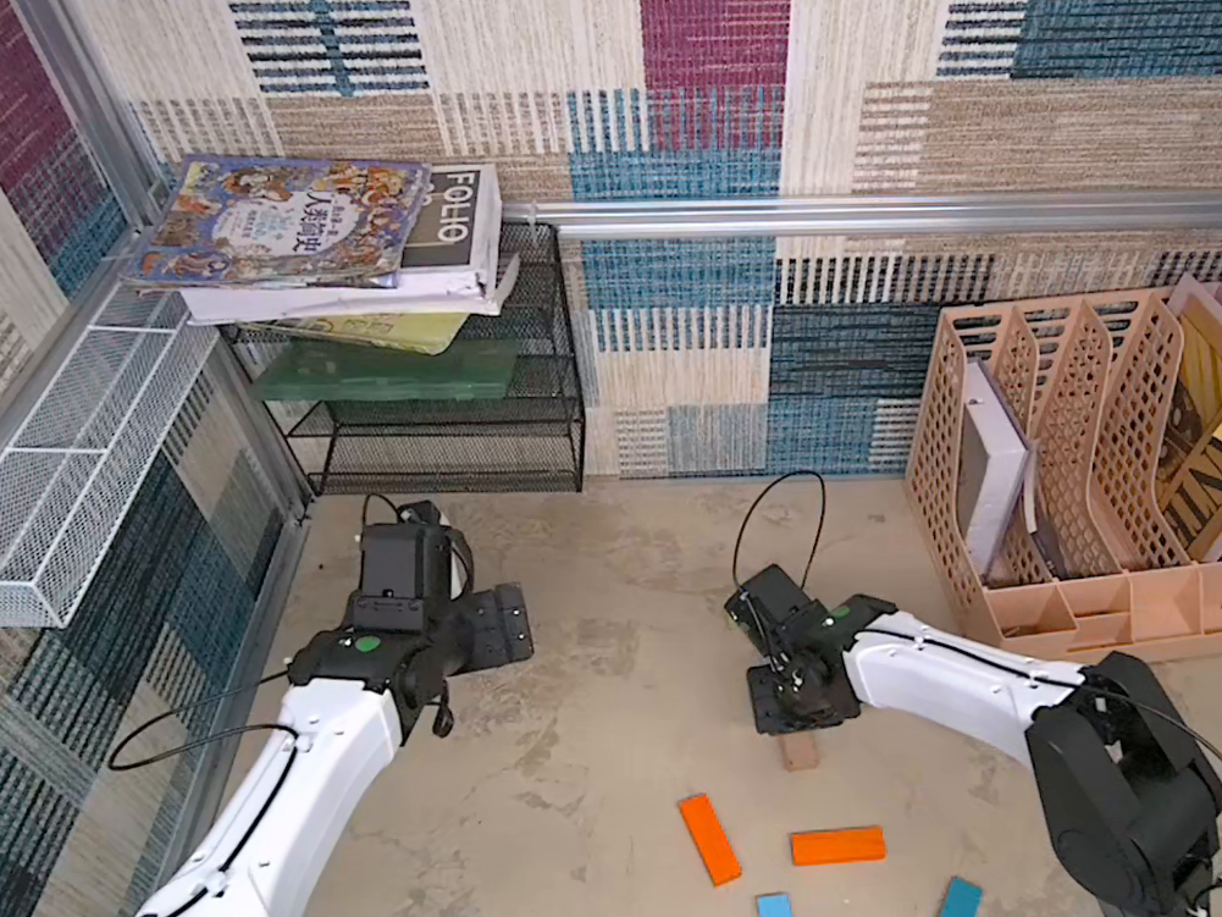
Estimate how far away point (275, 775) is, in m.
0.507
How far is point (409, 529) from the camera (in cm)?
64.9
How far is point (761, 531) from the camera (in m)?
1.187
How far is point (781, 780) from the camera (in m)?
0.958
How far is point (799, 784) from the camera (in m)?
0.949
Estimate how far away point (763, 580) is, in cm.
80.1
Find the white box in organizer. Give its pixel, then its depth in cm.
(991, 454), 96.3 cm
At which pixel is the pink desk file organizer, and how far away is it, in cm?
(1051, 523), 115.0 cm
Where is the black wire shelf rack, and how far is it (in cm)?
(352, 446), 121.1 cm
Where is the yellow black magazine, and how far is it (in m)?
(1210, 491), 1.003 m
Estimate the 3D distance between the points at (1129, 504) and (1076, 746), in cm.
69.0
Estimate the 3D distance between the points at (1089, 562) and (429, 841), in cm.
79.5
